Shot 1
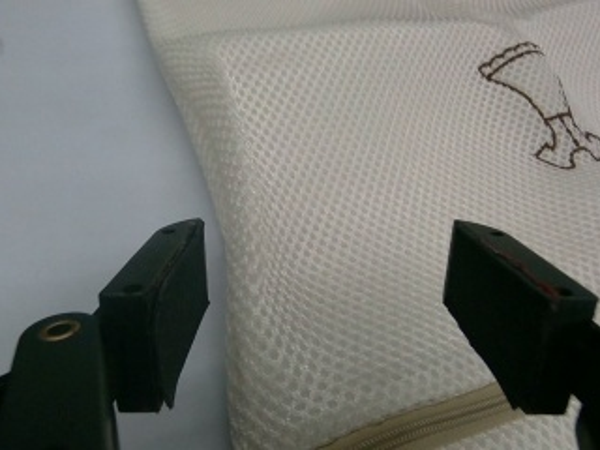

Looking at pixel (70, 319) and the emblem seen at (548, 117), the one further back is the emblem seen at (548, 117).
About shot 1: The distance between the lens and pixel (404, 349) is 14.1 cm.
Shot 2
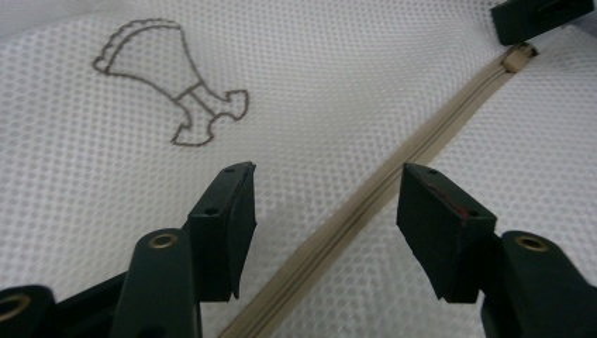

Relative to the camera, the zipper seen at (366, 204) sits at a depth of 13.9 cm.
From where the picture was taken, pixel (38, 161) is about 13.9 cm away.
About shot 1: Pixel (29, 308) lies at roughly 13.2 cm from the camera.
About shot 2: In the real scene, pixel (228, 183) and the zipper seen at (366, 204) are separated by 7.4 cm, point to point.
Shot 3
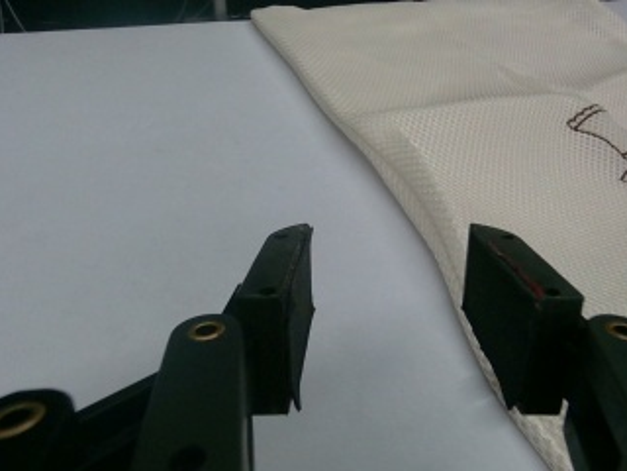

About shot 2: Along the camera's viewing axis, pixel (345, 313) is 12.7 cm out.
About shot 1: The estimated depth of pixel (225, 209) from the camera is 14.9 cm.
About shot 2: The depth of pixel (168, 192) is 14.1 cm.
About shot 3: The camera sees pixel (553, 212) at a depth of 24.7 cm.
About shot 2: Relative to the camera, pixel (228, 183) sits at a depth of 8.7 cm.
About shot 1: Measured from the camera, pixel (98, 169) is 16.5 cm away.
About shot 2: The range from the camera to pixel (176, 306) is 5.0 cm.
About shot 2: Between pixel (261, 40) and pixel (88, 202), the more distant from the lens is pixel (261, 40).
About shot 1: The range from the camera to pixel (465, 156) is 20.2 cm.
